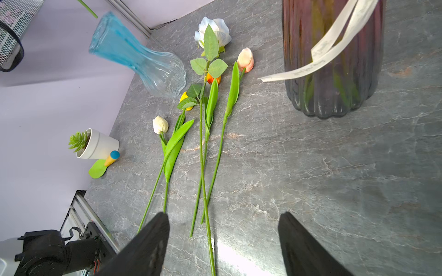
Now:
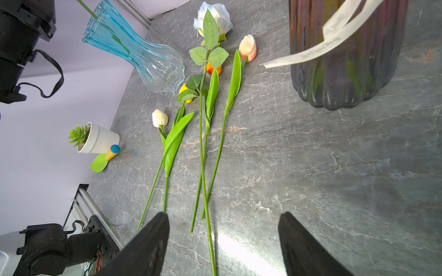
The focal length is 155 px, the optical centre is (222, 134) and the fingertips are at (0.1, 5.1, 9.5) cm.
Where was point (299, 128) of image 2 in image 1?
[294, 135]
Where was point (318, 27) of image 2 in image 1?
[307, 48]
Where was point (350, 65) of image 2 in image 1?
[337, 79]
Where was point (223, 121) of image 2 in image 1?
[223, 128]
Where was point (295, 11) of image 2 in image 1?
[288, 32]
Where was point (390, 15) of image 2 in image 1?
[368, 40]
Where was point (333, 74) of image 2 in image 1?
[323, 86]
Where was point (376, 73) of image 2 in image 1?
[360, 87]
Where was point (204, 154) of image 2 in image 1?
[204, 159]
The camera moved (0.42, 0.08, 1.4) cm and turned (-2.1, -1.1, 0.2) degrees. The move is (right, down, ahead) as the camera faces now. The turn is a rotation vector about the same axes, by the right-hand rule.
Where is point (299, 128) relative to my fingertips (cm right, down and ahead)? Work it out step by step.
Same point in image 1: (294, 135)
Lens distortion: small
Without the rotation = (294, 135) rotated by (2.1, 1.1, -0.2) degrees = (298, 129)
Parallax in x = 298 - 299 = -1 px, too small to triangulate
Estimated depth ≈ 22.1 cm
Right of the camera = (x - centre x) × depth / focal length = (299 - 222) × 22.1 / 155 = 11.0 cm
Down from the camera = (y - centre y) × depth / focal length = (128 - 134) × 22.1 / 155 = -0.9 cm
Offset = (right, down, depth) - fingertips = (11.0, -0.9, 22.1) - (0.1, 5.1, 9.5) = (10.9, -6.0, 12.6) cm
If I closed now, would that point be between the fingertips? no
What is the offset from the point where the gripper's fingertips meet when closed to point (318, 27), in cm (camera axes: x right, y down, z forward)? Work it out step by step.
Same point in image 1: (307, 48)
Lens distortion: small
Without the rotation = (307, 48) rotated by (2.1, 1.1, -0.2) degrees = (312, 39)
Parallax in y = 39 - 27 = 12 px
Pixels from centre = 39 - 134 = -95 px
Depth = (focal length × move down - pixels from centre × move ahead) / parallax = (155 × 0.08 - (-95) × 1.4) / 12 = (12.4 - (-133)) / 12 = 145.4 / 12 = 12.1 cm
Right of the camera ≈ 7.6 cm
Down from the camera ≈ -7.8 cm
Offset = (right, down, depth) - fingertips = (7.6, -7.8, 12.1) - (0.1, 5.1, 9.5) = (7.5, -12.9, 2.6) cm
If I closed now, would that point be between the fingertips? no
